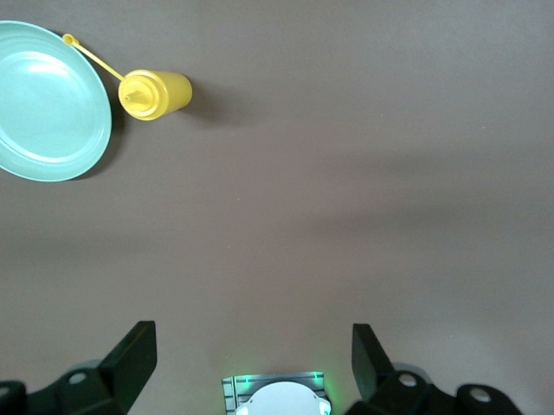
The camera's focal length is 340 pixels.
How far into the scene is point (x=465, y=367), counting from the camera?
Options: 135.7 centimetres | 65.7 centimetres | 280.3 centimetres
65.7 centimetres
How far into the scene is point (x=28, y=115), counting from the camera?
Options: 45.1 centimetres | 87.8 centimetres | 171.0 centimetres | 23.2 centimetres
45.1 centimetres
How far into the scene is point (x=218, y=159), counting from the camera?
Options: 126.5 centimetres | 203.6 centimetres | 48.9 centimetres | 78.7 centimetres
48.9 centimetres
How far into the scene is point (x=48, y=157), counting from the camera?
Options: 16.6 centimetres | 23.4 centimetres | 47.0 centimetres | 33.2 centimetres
47.0 centimetres
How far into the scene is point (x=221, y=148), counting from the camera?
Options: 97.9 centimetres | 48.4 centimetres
48.4 centimetres
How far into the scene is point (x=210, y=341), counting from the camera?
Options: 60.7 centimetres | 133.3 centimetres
60.7 centimetres
